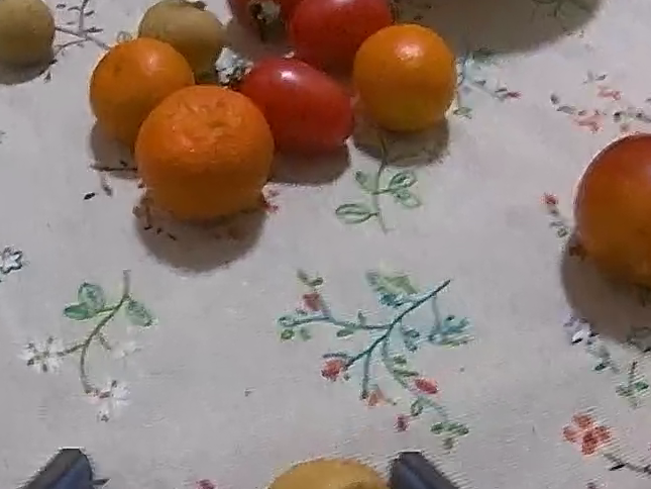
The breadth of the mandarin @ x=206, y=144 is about 35 millimeters.
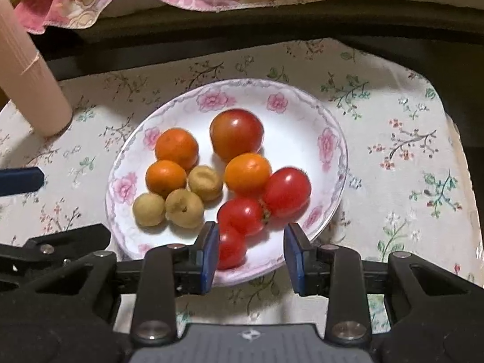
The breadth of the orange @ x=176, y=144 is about 35 millimeters.
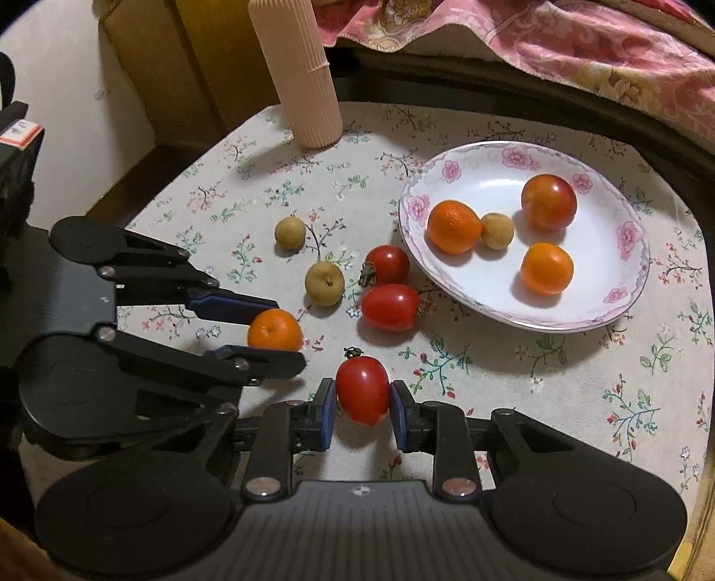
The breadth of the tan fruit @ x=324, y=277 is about 26 millimeters.
